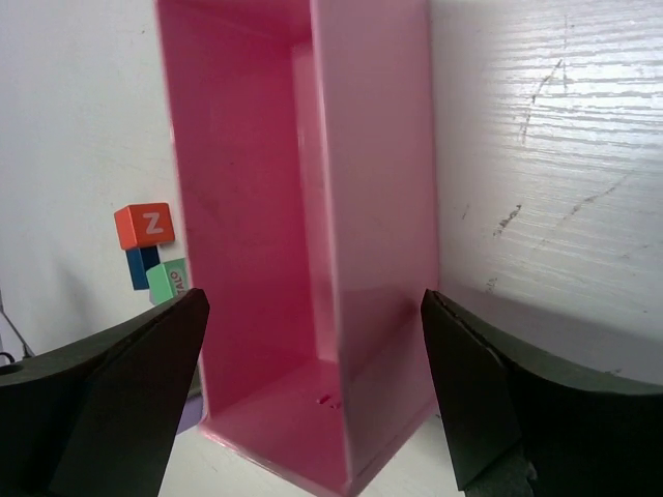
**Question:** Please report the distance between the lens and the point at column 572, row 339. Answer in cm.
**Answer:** 14

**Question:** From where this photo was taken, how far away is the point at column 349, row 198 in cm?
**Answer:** 12

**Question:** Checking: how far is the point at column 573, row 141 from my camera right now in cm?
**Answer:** 13

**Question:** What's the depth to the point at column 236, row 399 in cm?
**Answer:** 18

